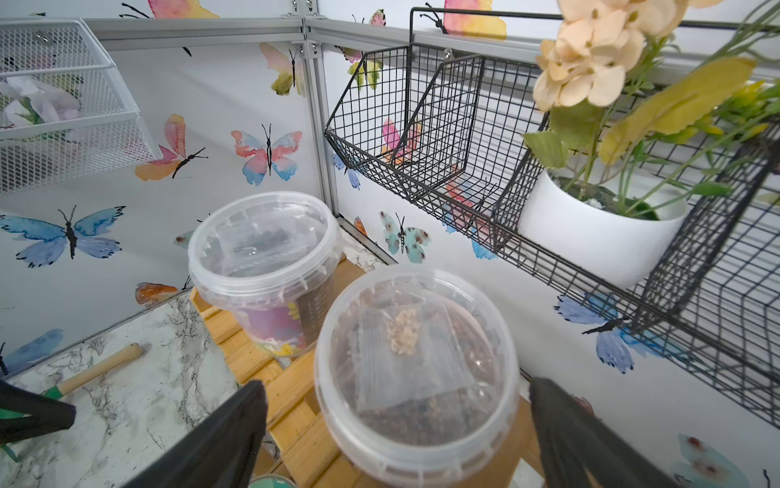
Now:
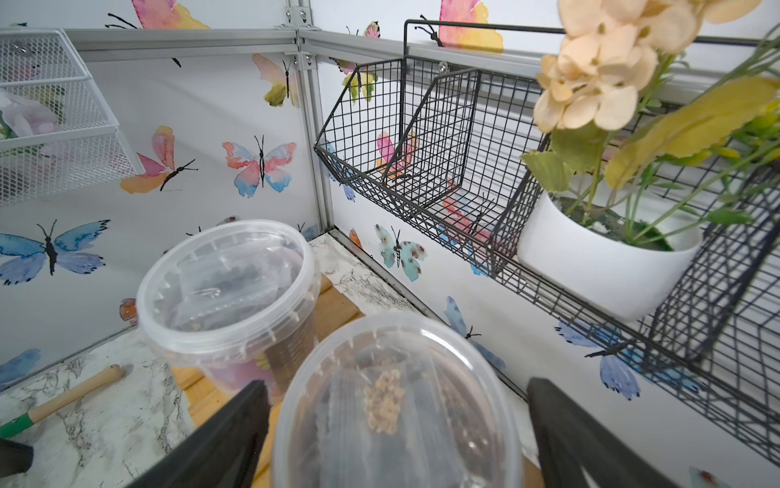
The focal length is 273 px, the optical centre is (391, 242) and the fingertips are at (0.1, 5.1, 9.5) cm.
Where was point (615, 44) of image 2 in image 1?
[607, 27]
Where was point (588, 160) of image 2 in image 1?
[584, 138]
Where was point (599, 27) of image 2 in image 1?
[593, 13]
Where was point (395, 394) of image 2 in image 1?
[412, 326]
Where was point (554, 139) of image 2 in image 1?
[553, 119]
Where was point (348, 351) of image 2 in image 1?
[371, 295]
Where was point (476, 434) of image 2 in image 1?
[481, 356]
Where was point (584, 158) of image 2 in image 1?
[580, 137]
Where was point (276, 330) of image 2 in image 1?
[307, 280]
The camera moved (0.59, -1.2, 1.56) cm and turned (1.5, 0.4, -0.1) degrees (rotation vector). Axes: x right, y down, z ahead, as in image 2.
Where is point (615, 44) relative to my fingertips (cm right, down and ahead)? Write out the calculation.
In image 1: (607, 27)
Lens distortion: small
Corrected for the turn = (607, 27) rotated by (-1.5, -0.4, 0.1) degrees = (600, 40)
Parallax in x = 600 - 615 = -15 px
Pixels from centre = 600 - 391 = 209 px
Depth = (focal length * move right - pixels from centre * move ahead) / parallax = (273 * 0.59 - 209 * 1.56) / (-15) = (161.07 - 326.04) / (-15) = -164.97 / (-15) = 11.0 cm
Right of the camera ≈ 9.0 cm
Down from the camera ≈ -7.5 cm
Offset = (right, down, depth) - fingertips = (9.0, -7.5, 11.0) - (0.1, 5.1, 9.5) = (8.9, -12.6, 1.5) cm
Is that point where the fingertips would close? no
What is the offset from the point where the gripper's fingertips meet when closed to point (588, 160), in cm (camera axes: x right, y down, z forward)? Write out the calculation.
In image 1: (584, 138)
Lens distortion: small, but non-square pixels can throw off triangulation
Depth ≈ 16.8 cm
Right of the camera ≈ 12.1 cm
Down from the camera ≈ -4.7 cm
Offset = (right, down, depth) - fingertips = (12.1, -4.7, 16.8) - (0.1, 5.1, 9.5) = (12.0, -9.8, 7.3) cm
Is that point where the fingertips would close? no
